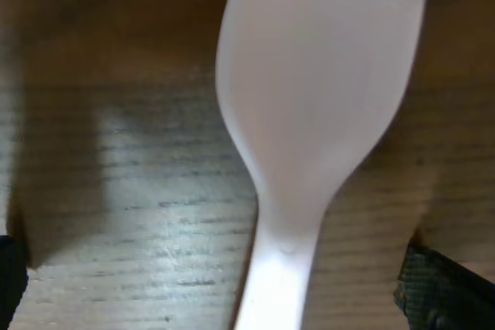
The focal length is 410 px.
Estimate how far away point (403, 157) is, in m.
0.084
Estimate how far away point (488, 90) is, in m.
0.077
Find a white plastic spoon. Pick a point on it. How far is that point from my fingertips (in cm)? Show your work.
Where the fingertips would meet: pixel (209, 273), depth ≈ 9.5 cm
White plastic spoon: pixel (322, 19), depth ≈ 6.8 cm
Ahead = object depth − fingertip depth = 6.8 − 9.5 = -2.7 cm
Right of the fingertips ≈ 1.9 cm
Down from the fingertips ≈ -5.3 cm
Distance = √(ahead² + right² + down²) = √((-2.7)² + 1.9² + (-5.3)²) = 6.2 cm
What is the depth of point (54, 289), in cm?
10.3
